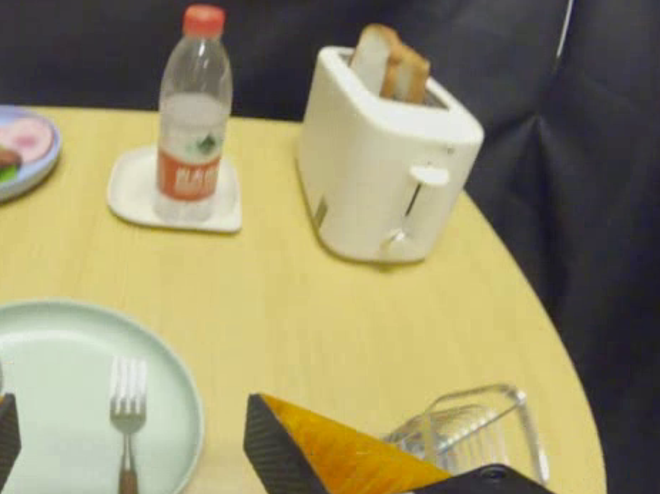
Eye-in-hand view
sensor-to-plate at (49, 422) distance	9.3 inches
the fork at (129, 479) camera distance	9.0 inches
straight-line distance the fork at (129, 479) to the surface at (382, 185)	12.5 inches
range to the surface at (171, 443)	10.1 inches
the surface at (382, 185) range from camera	15.6 inches
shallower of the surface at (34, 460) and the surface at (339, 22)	the surface at (34, 460)
